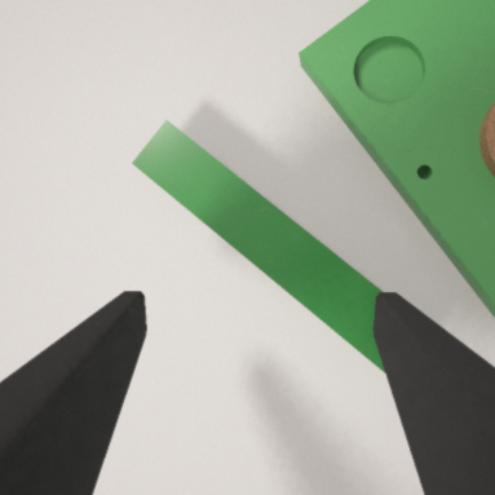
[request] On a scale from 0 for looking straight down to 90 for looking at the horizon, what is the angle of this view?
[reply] 10°
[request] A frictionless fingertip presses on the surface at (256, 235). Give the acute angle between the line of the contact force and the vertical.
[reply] 0°
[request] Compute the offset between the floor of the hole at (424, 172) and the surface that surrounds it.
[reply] 0.6 centimetres
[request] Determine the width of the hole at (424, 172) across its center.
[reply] 0.5 centimetres
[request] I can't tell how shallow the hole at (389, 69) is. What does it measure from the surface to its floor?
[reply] 0.5 centimetres
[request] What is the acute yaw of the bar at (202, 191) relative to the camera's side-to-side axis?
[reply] 39°
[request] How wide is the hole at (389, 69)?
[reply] 2.4 centimetres
